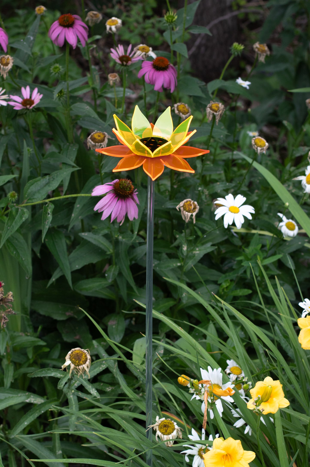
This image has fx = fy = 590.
> The orange petal located at x=116, y=151 or the pink coneflower located at x=117, y=200: which one is nearer the camera?
a: the orange petal
b: the pink coneflower
a
> The acrylic sunflower garden stake or the flower stem located at x=123, y=89: which one is nearer the camera?
a: the acrylic sunflower garden stake
b: the flower stem
a
> The spot at pixel x=158, y=155 or the spot at pixel x=2, y=67: which one is nearer the camera?
a: the spot at pixel x=158, y=155
b: the spot at pixel x=2, y=67
a
> The white daisy located at x=233, y=210 or the spot at pixel x=226, y=233: which one is nearer the camera?
a: the spot at pixel x=226, y=233
b: the white daisy located at x=233, y=210
b
> Calculate the distance from the pink coneflower located at x=117, y=200 to the green leaf located at x=59, y=251.
a: 0.219 m
b: 0.056 m
c: 0.111 m
d: 0.431 m
a
